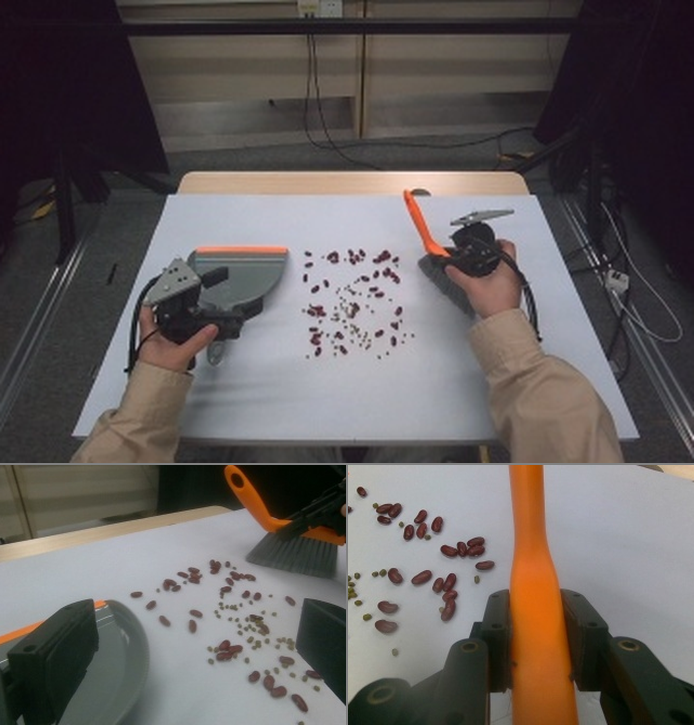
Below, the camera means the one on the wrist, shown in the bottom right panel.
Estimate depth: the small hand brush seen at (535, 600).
Close to 8.3 cm.
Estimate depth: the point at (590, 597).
Close to 17.3 cm.
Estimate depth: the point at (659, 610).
Close to 16.6 cm.
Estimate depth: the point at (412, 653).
Close to 15.7 cm.
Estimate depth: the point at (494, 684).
Close to 7.7 cm.
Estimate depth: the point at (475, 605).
Close to 17.3 cm.
